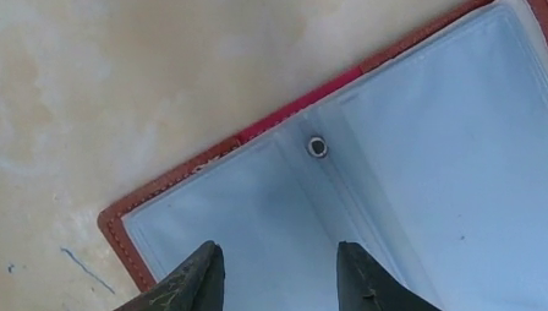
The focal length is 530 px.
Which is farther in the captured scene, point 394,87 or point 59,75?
point 59,75

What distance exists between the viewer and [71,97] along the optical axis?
17.8 cm

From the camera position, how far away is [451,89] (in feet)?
0.508

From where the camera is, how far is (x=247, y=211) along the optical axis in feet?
0.570

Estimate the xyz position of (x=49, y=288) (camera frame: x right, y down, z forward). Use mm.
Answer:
(-82, 48, 193)

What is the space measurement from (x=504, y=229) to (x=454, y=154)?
0.030 m

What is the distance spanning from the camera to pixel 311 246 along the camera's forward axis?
0.175 meters

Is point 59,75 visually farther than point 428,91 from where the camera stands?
Yes

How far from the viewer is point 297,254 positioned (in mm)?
176

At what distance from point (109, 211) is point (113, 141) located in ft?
0.080

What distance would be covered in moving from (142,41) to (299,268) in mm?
90

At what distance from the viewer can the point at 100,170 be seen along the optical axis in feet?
0.597

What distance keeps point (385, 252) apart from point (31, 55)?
0.438 feet

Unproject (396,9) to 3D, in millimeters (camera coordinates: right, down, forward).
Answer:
(37, -44, 159)

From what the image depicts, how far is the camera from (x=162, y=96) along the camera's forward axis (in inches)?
6.84

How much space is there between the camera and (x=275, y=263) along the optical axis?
0.583 ft

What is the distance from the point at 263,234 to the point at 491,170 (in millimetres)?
76

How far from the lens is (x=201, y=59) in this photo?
17.0cm

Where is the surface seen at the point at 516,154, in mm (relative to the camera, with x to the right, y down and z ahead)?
(76, 0, 162)
